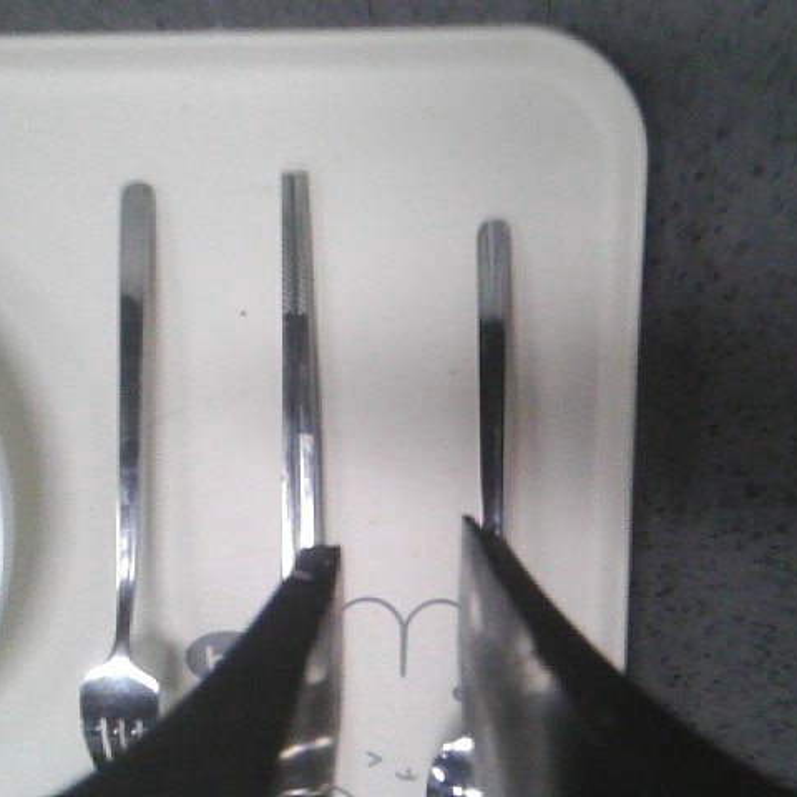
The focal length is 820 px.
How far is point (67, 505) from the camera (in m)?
0.250
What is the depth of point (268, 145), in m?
0.240
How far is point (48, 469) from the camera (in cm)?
25.0
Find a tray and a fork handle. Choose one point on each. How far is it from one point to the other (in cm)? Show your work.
Tray: pixel (5, 141), depth ≈ 24.7 cm
Fork handle: pixel (138, 200), depth ≈ 24.4 cm
Difference across the image ≈ 4.4 cm
Depth difference = 24.7 - 24.4 = 0.3 cm
Total distance = √(difference across the image² + depth difference²) = √(4.4² + 0.3²) = 4.4 cm
